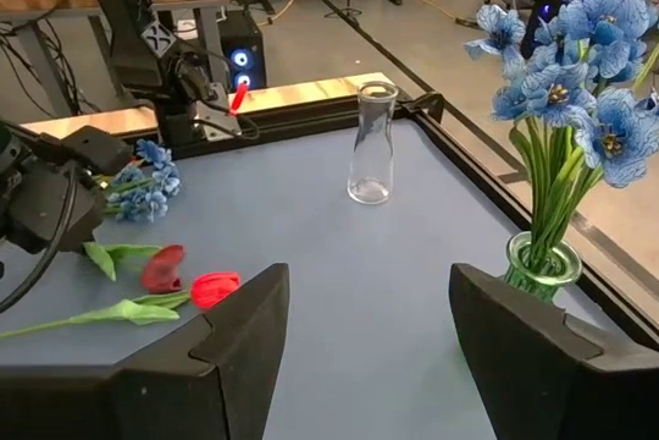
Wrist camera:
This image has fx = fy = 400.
Which way, left or right, should the robot turn its wrist to bring the fragile green vase to the middle of the picture?
Answer:
right
If the image were rotated a full 360 degrees, which side would the fragile green vase be on, left or right?
Answer:
right
